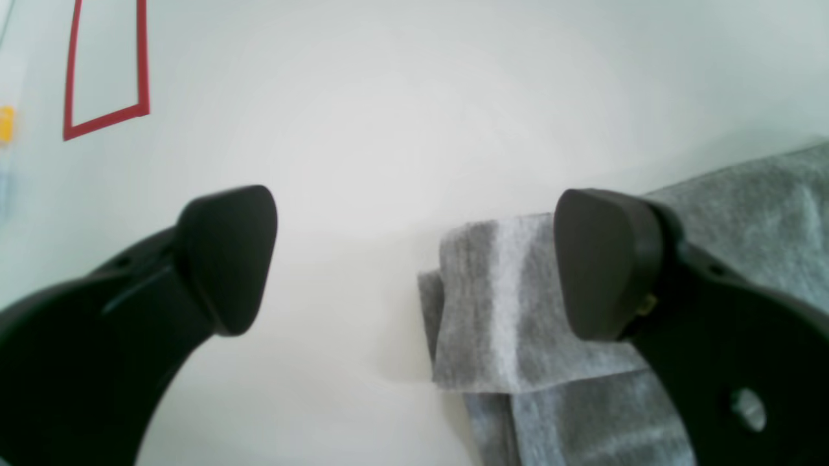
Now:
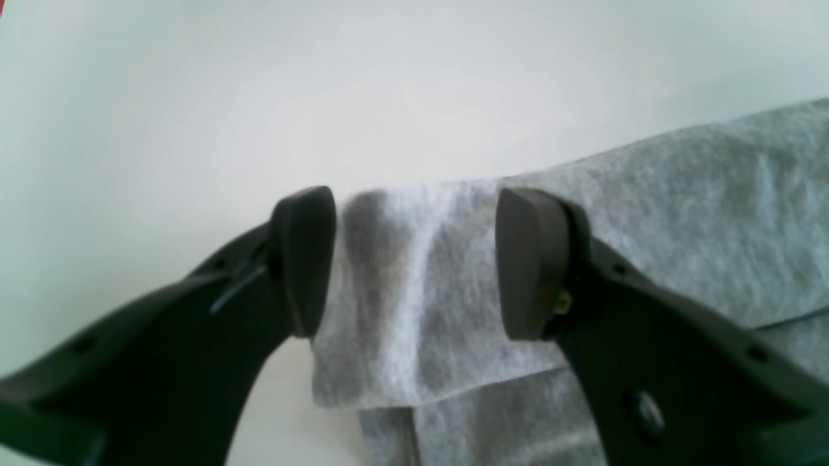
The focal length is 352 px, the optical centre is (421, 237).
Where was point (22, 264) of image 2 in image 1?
hidden
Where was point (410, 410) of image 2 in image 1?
[508, 398]
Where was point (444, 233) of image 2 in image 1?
[534, 255]
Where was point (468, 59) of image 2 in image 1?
[554, 112]
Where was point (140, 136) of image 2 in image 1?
[293, 176]
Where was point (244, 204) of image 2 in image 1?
[370, 228]
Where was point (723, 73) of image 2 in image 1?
[786, 117]
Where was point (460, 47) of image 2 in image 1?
[547, 103]
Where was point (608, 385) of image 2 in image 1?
on the gripper
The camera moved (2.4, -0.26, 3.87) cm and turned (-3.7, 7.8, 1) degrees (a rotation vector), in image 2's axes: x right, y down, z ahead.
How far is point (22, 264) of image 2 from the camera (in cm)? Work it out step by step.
Match in image 1: hidden, so can't triangulate
Depth by eye ≈ 16.9 cm
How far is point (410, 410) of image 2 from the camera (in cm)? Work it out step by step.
Match in image 1: (508, 398)
Lens distortion: small
Without the rotation = (508, 398) rotated by (3.7, -7.8, -1) degrees = (459, 367)
Shift in x = 459 - 410 = 49 px
Pixels from centre = 459 - 421 = 38 px
Depth = (focal length · move right - pixels from centre · move ahead) / shift = (352 · 2.4 - 38 · 3.87) / 49 = (844.8 - 147.06) / 49 = 697.74 / 49 = 14.2 cm
